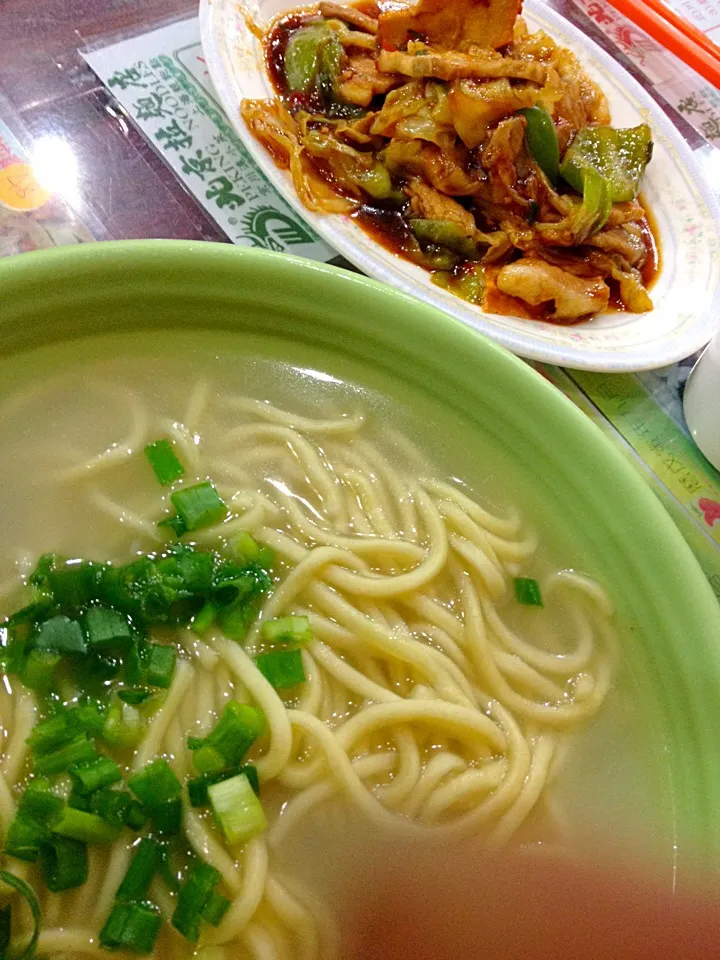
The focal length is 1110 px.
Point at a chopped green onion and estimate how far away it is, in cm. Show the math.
Position in the image: (194, 900)
Endpoints: (183, 935), (207, 863)
Span in pixels = sqrt((207 - 183)^2 + (935 - 863)^2) = 76 px
Physical span ≈ 1.7 cm
Distance = focal length * physical span / span in pixels = 1110 * 1.7 / 76 = 24.8 cm
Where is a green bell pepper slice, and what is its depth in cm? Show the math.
Position in the image: (609, 159)
Endpoints: (560, 165), (651, 154)
Span in pixels = sqrt((651 - 560)^2 + (165 - 154)^2) = 92 px
Physical span ≈ 3.5 cm
Distance = focal length * physical span / span in pixels = 1110 * 3.5 / 92 = 42.2 cm
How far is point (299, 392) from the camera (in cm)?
31.0
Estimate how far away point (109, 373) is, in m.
0.30
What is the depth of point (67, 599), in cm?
26.9
